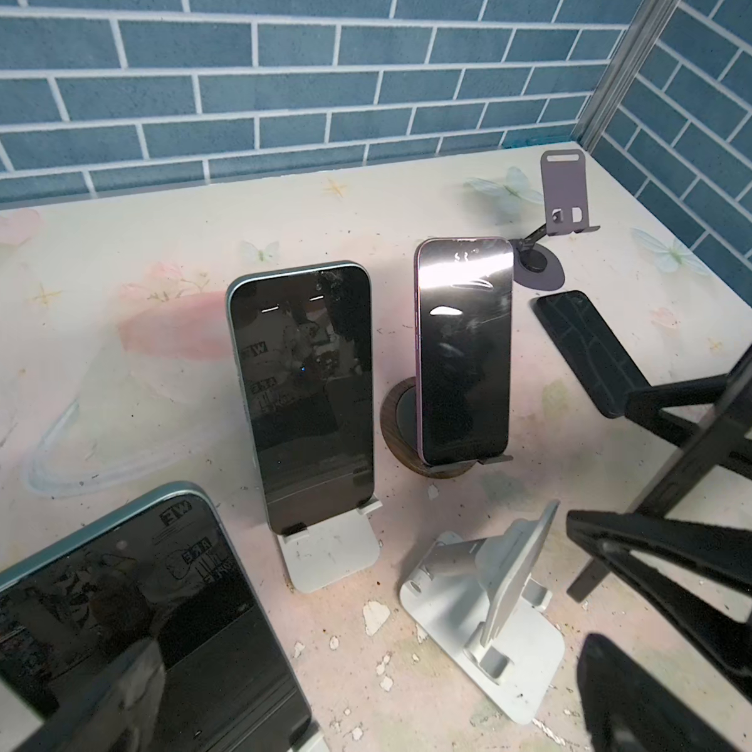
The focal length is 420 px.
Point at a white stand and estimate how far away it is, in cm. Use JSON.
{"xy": [330, 549], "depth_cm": 29.4}
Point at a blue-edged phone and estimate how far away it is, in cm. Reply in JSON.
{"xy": [146, 575], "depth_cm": 13.6}
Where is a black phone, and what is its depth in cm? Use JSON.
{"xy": [464, 267], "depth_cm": 27.8}
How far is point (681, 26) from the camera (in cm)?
57.8
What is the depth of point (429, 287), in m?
0.275
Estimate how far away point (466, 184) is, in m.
0.565
